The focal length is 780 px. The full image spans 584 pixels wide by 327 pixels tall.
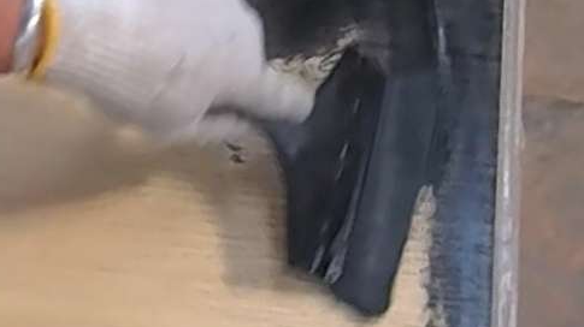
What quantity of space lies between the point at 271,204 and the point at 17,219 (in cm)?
17.0

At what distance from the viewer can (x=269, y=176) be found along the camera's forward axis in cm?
54.2

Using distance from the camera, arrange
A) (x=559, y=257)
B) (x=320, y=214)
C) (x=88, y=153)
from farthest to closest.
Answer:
(x=559, y=257)
(x=88, y=153)
(x=320, y=214)

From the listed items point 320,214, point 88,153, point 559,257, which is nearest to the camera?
point 320,214

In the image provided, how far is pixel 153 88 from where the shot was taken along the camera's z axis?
1.252 feet

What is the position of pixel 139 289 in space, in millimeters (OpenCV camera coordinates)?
(-99, 82, 517)

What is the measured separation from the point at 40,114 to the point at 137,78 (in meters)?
0.211

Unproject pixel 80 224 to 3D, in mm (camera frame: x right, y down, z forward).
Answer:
(-141, 41, 536)

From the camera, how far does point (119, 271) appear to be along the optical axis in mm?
522

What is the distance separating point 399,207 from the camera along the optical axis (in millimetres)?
522

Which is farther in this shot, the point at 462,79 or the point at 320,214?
the point at 462,79

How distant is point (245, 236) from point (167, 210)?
56 mm

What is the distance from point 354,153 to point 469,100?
102 millimetres

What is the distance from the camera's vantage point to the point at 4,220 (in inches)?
21.33

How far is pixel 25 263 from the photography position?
1.732ft

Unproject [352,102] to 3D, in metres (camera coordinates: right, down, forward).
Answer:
(0.041, -0.041, 0.521)

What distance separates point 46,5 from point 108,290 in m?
0.224

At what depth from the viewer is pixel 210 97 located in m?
0.399

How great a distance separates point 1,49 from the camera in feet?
1.184

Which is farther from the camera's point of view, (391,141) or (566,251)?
(566,251)

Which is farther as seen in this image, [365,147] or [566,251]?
[566,251]

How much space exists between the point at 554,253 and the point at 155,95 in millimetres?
1203

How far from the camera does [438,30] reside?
575 millimetres
